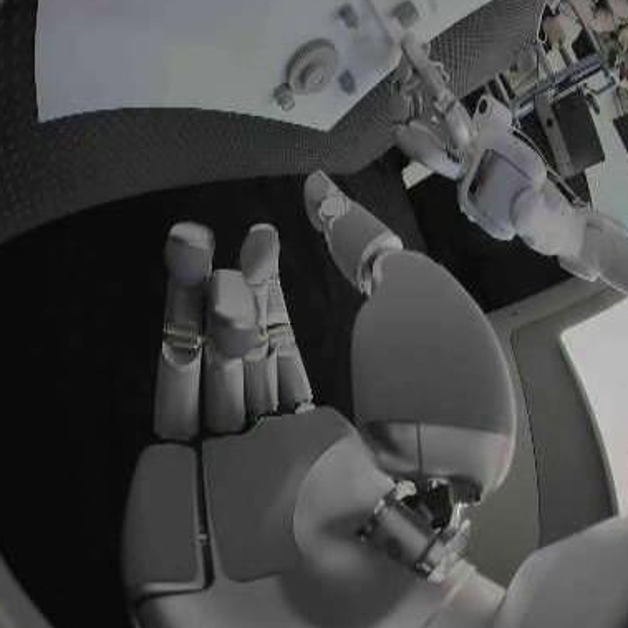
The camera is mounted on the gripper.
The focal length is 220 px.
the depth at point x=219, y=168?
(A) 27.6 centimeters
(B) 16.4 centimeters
A
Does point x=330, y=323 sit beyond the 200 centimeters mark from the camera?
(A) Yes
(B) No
B
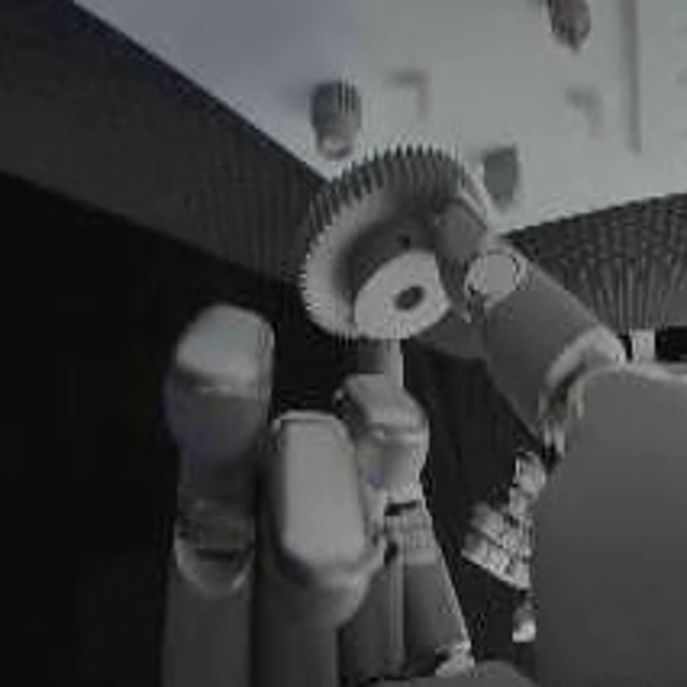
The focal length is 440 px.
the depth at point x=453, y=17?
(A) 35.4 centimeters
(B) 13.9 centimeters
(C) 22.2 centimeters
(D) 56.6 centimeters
B
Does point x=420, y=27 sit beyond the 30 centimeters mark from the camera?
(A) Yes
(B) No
B
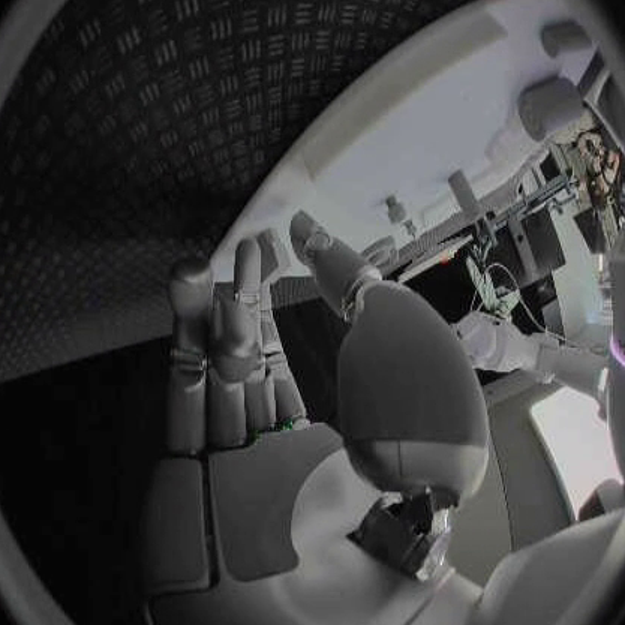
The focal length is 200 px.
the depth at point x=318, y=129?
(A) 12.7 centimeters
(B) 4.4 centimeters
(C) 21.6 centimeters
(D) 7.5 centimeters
D
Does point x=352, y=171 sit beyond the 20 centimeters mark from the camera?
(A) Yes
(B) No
B
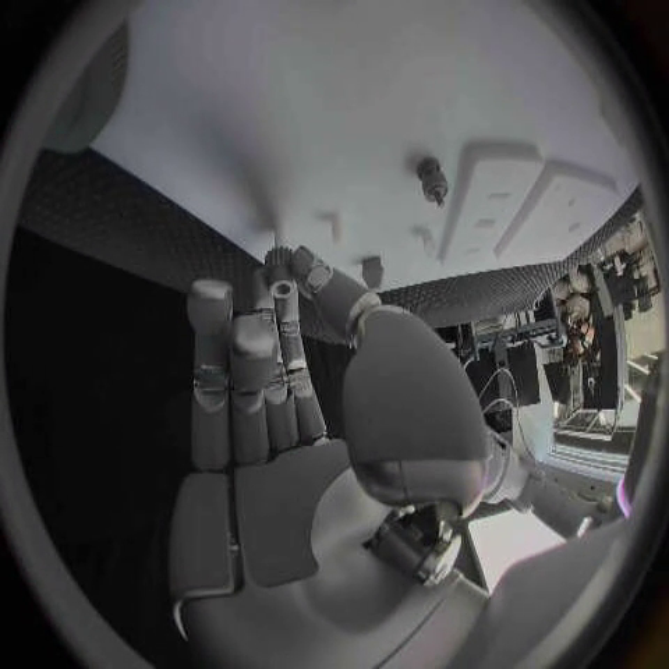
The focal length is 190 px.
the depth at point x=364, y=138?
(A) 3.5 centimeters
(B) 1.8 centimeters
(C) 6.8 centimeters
C
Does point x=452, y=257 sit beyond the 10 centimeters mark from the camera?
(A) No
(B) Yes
B
